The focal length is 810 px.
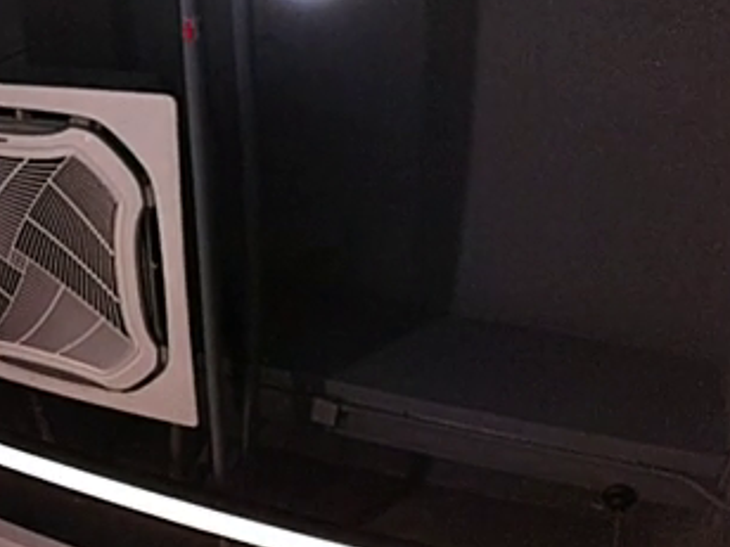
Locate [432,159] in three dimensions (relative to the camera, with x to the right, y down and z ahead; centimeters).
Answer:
(19.4, -32.0, 227.6)

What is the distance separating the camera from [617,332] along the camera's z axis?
2.378 meters

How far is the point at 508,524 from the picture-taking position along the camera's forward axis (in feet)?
8.504

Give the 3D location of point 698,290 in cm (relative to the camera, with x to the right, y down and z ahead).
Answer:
(97.6, 4.4, 223.8)

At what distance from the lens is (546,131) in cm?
215.1

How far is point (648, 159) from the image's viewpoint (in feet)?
6.921

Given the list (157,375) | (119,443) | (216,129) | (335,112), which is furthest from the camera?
(119,443)

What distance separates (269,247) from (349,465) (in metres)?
0.803

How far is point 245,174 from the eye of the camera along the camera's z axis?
191.8 centimetres

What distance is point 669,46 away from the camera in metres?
1.953

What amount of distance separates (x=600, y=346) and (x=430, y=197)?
712 mm

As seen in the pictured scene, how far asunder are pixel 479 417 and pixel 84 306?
111.3 cm

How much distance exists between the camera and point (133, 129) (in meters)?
1.707

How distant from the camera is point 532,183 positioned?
7.319ft

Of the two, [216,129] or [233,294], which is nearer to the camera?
[216,129]

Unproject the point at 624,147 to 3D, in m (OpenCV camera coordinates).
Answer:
(0.710, -0.336, 2.112)

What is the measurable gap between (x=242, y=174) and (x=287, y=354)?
630 mm

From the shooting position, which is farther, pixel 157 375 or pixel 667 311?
pixel 667 311

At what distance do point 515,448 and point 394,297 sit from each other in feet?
1.992

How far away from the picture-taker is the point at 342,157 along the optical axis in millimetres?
2335

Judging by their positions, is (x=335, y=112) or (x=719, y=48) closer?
(x=719, y=48)

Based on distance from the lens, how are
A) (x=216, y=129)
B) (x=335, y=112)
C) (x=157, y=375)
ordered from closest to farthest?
1. (x=216, y=129)
2. (x=157, y=375)
3. (x=335, y=112)

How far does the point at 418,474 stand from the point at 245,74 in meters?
1.535
